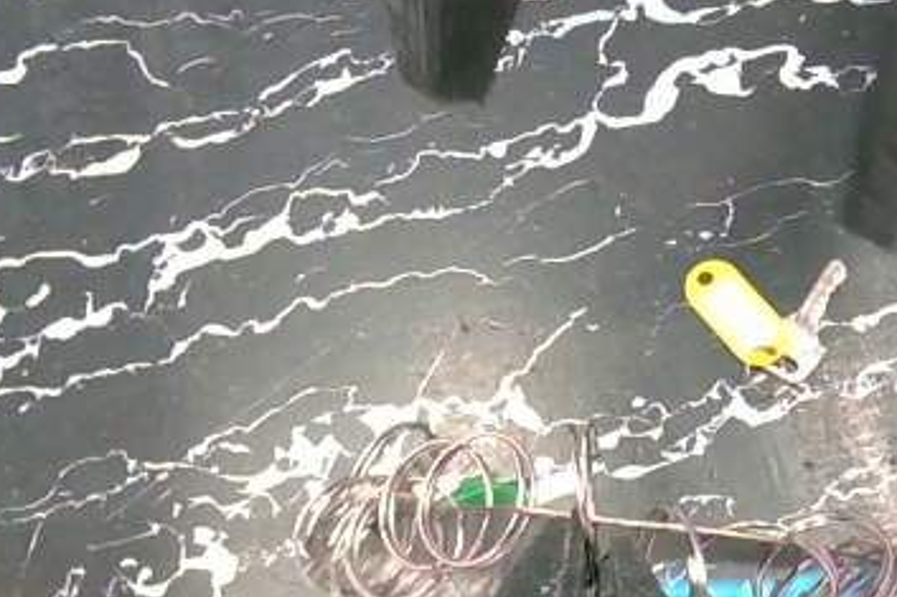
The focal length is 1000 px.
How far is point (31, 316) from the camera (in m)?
0.408
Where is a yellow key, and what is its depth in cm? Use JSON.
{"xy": [725, 301], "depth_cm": 38.1}
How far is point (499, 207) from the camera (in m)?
0.403
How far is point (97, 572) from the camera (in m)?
0.379
